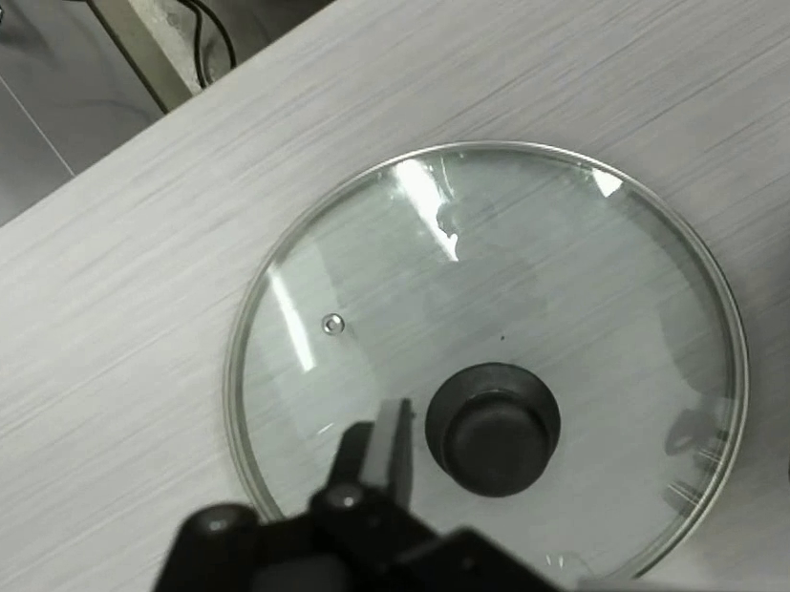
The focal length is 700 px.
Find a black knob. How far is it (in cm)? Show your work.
Pixel: (494, 413)
Opposite edges: (433, 398), (551, 457)
Apparent span = sqrt((551 - 433)**2 + (457 - 398)**2) = 132 px
Physical span ~ 5.8 cm
Depth = focal length * physical span / apparent span = 700 * 5.8 / 132 = 30.8 cm
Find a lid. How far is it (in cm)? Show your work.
Pixel: (490, 287)
Opposite edges: (249, 296), (745, 407)
Apparent span = sqrt((745 - 249)**2 + (407 - 296)**2) = 508 px
Physical span ~ 25.0 cm
Depth = focal length * physical span / apparent span = 700 * 25.0 / 508 = 34.4 cm
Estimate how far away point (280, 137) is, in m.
0.313
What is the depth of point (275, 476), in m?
0.361
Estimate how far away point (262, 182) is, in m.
0.319
